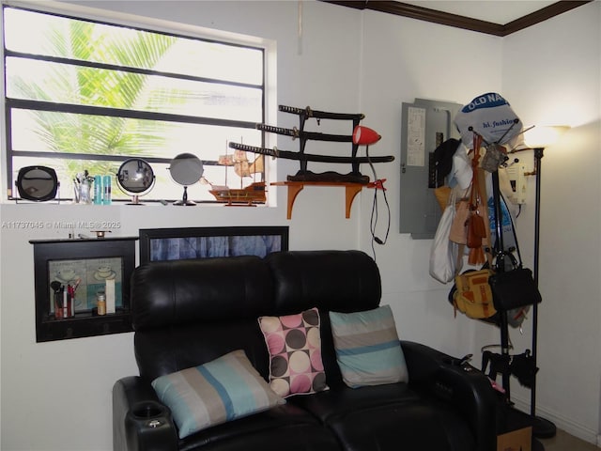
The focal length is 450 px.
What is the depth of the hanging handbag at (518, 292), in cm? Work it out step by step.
Opposite edges: (492, 294), (537, 284)
True size: about 29.8 cm
Size in pixels = sqrt((537 - 492)^2 + (294 - 284)^2) = 46 px
Distance from the camera = focal length * true size / size in pixels = 450 * 29.8 / 46 = 291.5 cm
